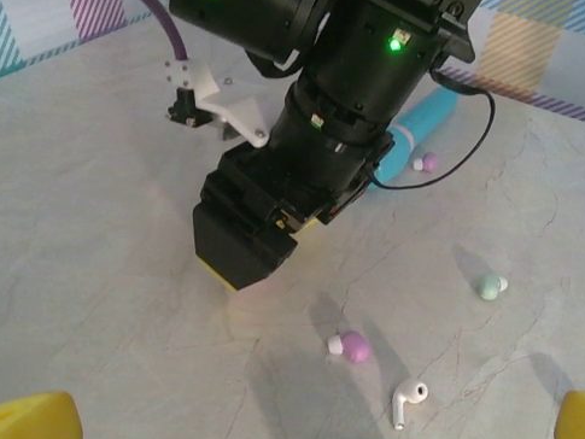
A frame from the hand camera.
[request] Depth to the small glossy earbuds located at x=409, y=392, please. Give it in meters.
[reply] approximately 0.279 m
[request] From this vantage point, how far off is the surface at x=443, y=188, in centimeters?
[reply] approximately 45.1 cm
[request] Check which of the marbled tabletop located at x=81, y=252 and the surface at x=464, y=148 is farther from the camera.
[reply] the surface at x=464, y=148
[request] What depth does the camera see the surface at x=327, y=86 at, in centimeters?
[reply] approximately 23.5 cm
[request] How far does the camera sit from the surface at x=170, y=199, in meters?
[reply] approximately 0.410 m
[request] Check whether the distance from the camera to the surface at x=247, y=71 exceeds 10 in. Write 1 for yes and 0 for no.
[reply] 1
